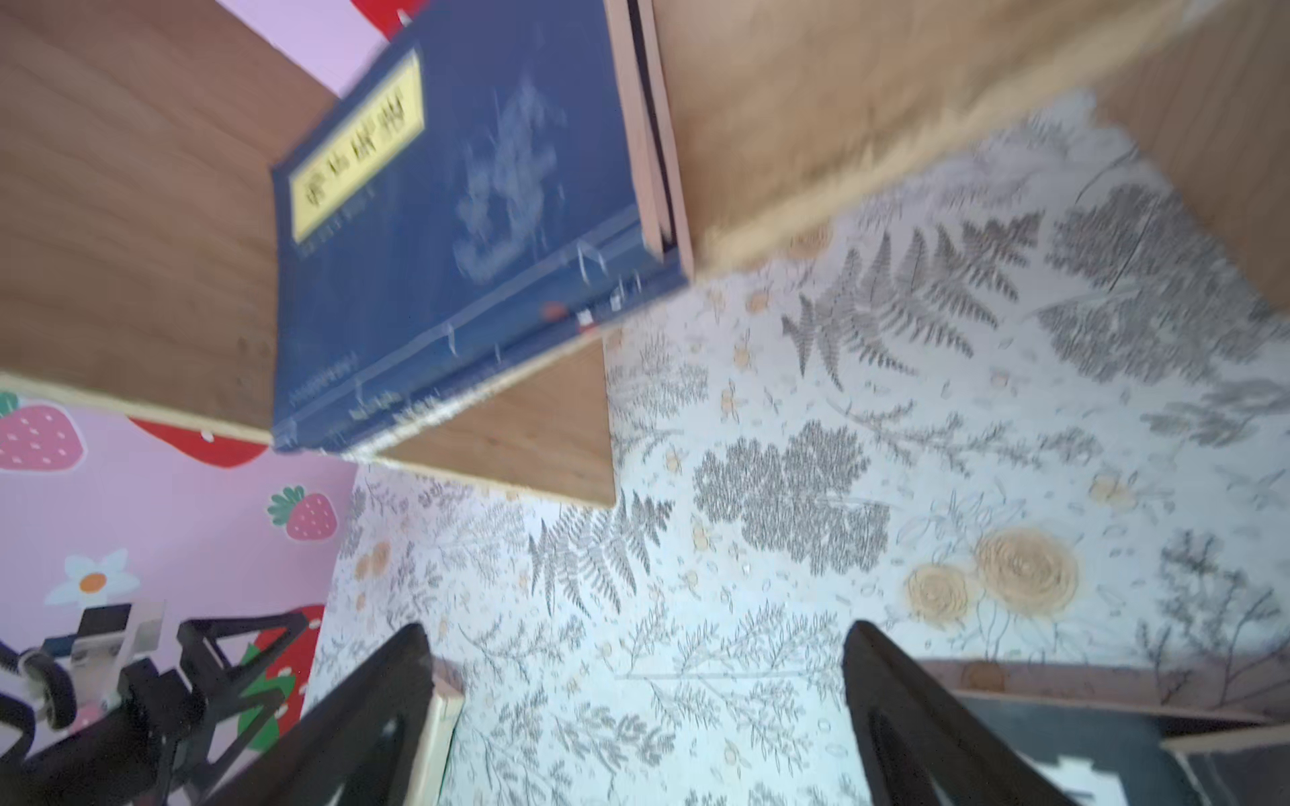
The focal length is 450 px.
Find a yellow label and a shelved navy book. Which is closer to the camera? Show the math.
Yellow label: at (387, 121), depth ≈ 17.3 cm
Shelved navy book: at (463, 247), depth ≈ 14.2 cm
Depths: 14.2 < 17.3
Closer: shelved navy book
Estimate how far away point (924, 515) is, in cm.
25.8
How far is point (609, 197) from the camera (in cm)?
11.7
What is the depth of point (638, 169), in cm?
11.6
